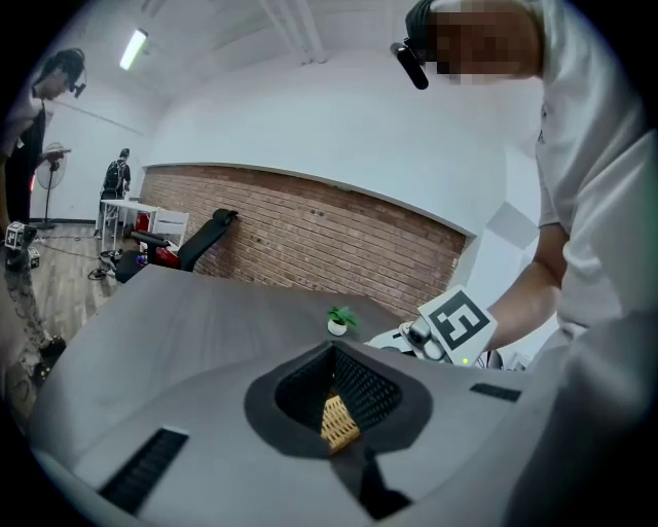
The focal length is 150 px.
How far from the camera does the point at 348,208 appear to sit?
1.091 meters

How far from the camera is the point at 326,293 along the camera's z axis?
0.850m

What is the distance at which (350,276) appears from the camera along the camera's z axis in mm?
1125

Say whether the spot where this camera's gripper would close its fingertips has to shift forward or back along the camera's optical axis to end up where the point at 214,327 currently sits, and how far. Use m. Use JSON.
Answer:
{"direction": "forward", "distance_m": 0.204}

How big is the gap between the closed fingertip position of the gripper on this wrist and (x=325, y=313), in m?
0.528

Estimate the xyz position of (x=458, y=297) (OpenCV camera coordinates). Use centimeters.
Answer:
(14.9, 3.9, 14.8)

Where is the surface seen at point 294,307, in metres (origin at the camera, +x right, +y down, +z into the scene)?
(-0.134, 0.164, 0.572)

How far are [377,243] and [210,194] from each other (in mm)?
1770

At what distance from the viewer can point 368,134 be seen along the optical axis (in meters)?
0.887

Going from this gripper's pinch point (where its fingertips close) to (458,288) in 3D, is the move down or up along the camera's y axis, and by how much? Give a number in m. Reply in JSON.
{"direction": "up", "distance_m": 0.024}

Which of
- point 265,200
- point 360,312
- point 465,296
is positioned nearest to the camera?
point 465,296

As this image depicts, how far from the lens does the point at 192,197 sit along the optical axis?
1.428 m

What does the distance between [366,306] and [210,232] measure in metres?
1.322

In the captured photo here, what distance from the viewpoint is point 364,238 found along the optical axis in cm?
108.4

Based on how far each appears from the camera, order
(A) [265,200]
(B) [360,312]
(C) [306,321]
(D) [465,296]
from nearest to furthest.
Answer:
(D) [465,296], (C) [306,321], (B) [360,312], (A) [265,200]

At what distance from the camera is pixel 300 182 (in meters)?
1.144

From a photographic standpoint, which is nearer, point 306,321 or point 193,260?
point 306,321

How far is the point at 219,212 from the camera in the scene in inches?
46.98

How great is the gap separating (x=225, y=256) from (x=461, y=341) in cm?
167.3

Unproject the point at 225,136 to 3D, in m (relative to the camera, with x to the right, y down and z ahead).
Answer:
(-1.065, -1.310, 1.143)

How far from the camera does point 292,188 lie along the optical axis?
1.162m

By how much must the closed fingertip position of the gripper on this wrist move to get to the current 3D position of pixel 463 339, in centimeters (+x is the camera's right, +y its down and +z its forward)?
(13.4, 2.7, 1.6)

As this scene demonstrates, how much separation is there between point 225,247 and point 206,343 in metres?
1.339

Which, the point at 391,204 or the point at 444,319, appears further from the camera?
the point at 391,204

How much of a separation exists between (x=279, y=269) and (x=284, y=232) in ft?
0.996

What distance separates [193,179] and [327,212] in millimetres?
1817

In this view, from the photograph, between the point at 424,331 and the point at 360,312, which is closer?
the point at 424,331
